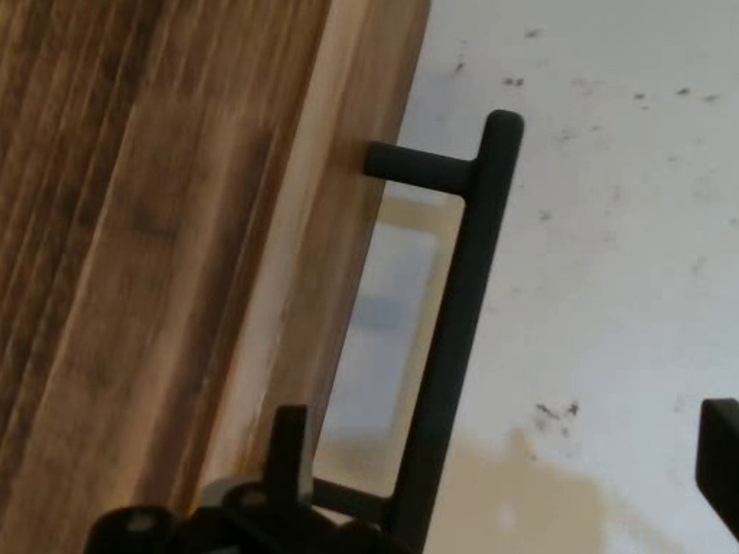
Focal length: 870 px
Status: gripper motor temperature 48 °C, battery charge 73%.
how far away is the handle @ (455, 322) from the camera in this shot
313 mm

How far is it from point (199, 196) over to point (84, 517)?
100 mm

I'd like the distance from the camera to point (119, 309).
261 mm

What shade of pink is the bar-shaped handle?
The handle isn't pink; it is black.

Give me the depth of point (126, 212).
268 mm

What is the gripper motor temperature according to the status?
The gripper motor temperature is 48 °C.

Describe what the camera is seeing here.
A black bar handle is attached to the edge of a brown wooden piece, seen at a tilted angle. Beside it is a pale surface with dark specks and a yellowish shadow. Dark gripper parts show at the bottom and right edges.

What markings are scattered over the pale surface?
Small dark specks and smudges are scattered over it.

